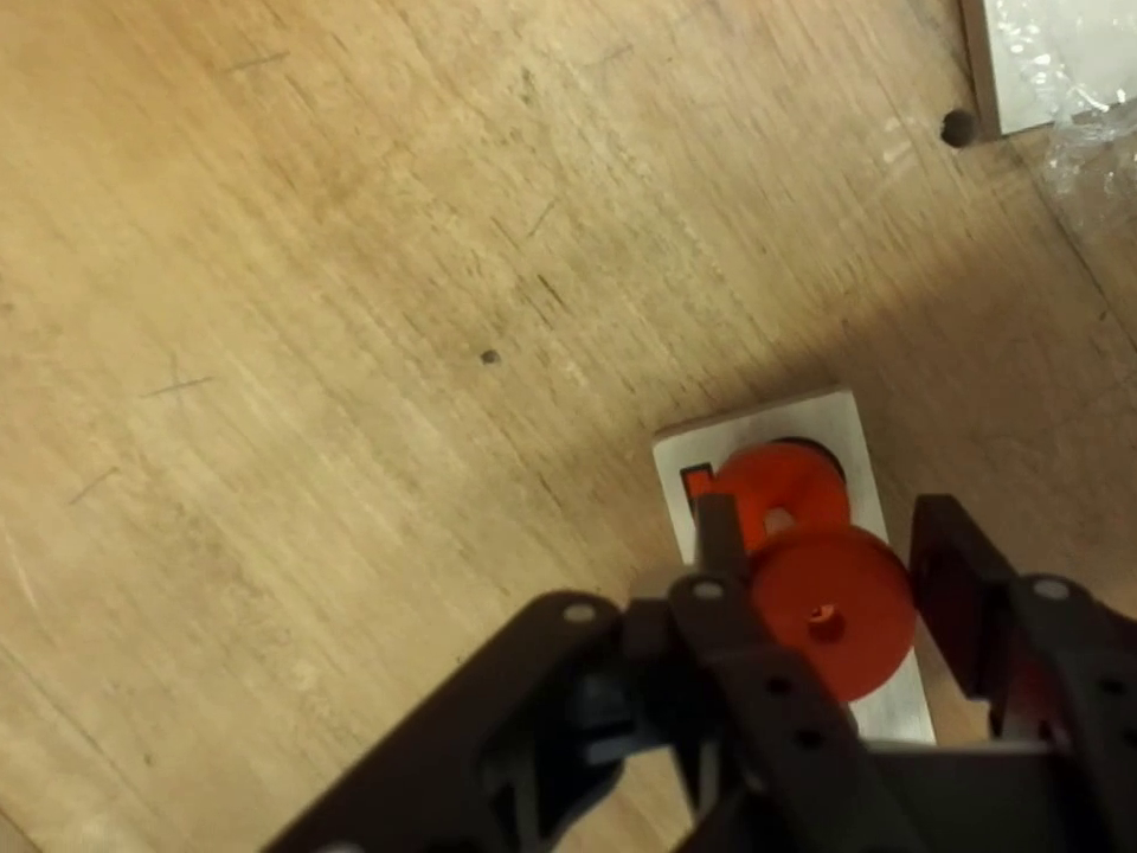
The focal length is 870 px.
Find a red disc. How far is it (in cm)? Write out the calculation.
Location: (828, 572)
Opposite edges: (774, 535), (902, 663)
Size in the image = √((902 − 774)² + (663 − 535)²) = 181 px
True size ≈ 3.3 cm
Depth = focal length × true size ÷ size in the image = 870 × 3.3 ÷ 181 = 15.9 cm
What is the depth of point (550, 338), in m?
0.23
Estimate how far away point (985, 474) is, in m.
0.24
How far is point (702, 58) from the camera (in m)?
0.21
